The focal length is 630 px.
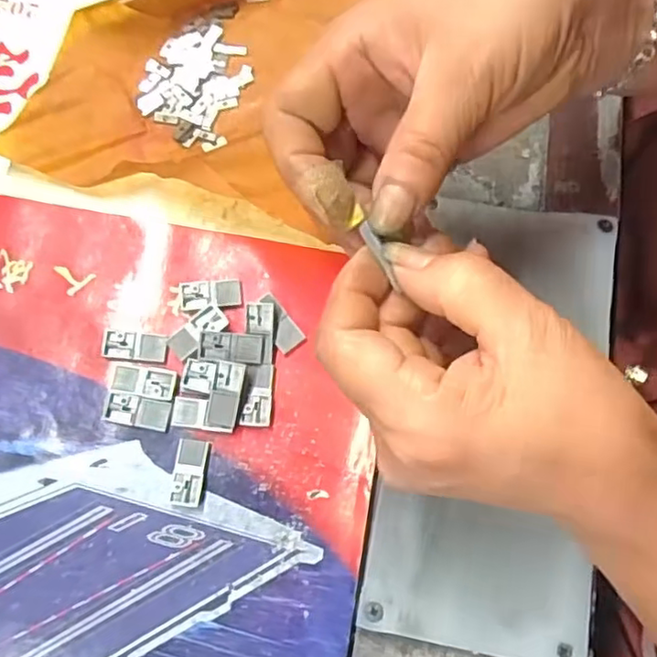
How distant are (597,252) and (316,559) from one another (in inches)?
7.58

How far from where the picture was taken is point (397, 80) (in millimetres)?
218

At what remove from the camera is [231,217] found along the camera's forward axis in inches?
12.06

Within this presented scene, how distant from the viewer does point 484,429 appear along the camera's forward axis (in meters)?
0.177

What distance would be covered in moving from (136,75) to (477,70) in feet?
0.659

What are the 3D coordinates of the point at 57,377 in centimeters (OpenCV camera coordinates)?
(-12.3, 2.2, 28.6)

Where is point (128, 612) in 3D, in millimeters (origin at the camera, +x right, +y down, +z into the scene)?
(-83, 118, 262)

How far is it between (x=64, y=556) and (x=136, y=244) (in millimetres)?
143

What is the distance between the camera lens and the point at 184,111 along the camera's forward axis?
0.321 m

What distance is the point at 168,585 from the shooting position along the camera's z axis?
0.265 m

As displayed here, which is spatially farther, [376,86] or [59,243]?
[59,243]

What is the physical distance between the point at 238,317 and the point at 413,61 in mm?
138

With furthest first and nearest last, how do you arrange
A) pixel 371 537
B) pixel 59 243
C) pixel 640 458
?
pixel 59 243 → pixel 371 537 → pixel 640 458

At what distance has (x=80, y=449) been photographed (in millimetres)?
278

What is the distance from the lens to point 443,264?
0.653 feet

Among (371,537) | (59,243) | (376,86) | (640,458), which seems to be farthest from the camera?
(59,243)

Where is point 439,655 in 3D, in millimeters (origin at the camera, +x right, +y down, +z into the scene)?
(46, 136, 262)

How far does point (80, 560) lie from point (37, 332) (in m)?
0.104

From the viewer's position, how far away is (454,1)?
207mm

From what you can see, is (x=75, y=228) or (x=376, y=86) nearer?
(x=376, y=86)

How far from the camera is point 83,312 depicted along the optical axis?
29.5 cm

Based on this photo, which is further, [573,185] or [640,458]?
[573,185]

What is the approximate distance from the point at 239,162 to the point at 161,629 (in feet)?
0.669
